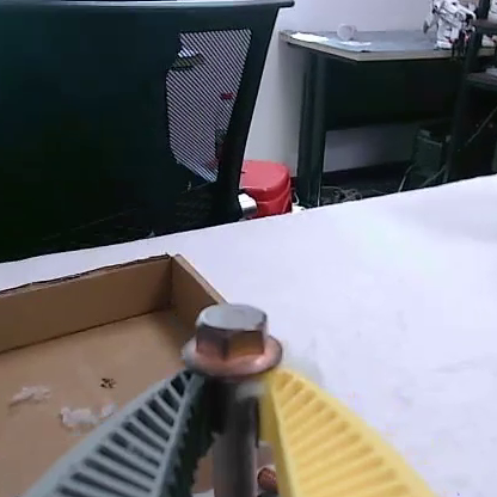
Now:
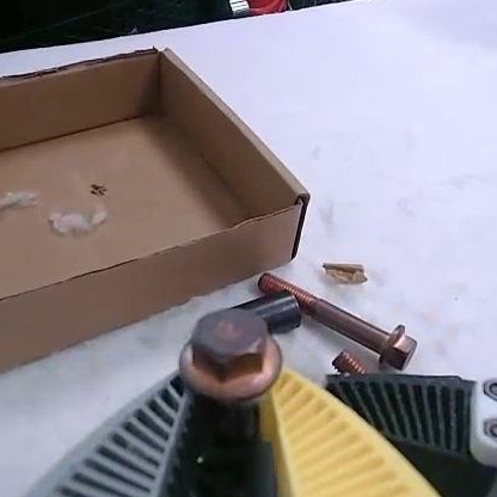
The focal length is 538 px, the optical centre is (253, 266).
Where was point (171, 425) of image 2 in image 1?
on the gripper
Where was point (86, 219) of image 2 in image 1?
[94, 413]
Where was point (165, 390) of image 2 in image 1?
on the gripper
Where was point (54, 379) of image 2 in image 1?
out of view
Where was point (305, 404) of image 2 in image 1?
on the gripper
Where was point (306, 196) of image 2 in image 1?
hidden
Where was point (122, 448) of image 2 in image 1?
on the gripper
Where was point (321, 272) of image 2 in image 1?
hidden
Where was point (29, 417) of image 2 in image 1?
out of view
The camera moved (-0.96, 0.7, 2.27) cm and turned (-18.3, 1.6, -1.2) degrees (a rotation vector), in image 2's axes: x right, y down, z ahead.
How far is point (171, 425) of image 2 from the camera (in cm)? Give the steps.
In image 1: it moves with the camera, so can't triangulate
Estimated depth ≈ 10.6 cm
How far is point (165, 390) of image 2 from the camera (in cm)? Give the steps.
In image 1: it moves with the camera, so can't triangulate
Estimated depth ≈ 11.6 cm
